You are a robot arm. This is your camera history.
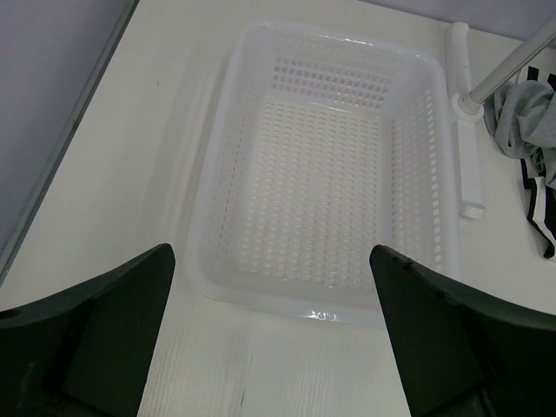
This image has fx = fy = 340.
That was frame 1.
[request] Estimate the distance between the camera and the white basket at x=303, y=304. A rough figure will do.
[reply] About 30 centimetres
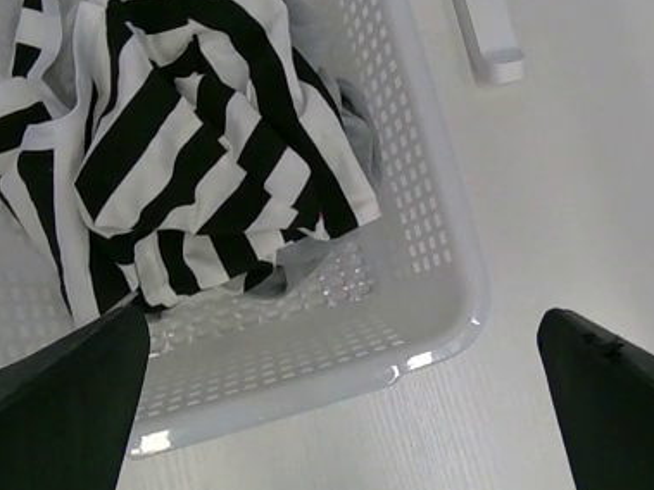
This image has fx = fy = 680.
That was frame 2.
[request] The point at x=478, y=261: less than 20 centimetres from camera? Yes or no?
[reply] No
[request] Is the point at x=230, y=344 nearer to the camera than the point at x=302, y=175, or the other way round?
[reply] The point at x=302, y=175
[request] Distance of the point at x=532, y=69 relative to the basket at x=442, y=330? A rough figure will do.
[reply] About 24 centimetres
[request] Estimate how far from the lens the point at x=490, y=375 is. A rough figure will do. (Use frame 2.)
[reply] About 46 centimetres
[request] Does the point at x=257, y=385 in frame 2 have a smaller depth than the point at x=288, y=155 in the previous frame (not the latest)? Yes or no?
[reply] Yes
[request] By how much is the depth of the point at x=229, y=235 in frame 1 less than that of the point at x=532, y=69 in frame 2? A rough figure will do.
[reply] 10 centimetres
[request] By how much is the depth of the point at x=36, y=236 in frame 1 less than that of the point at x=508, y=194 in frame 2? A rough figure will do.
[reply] 9 centimetres
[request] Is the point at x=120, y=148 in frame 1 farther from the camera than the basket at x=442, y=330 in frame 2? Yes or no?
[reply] Yes
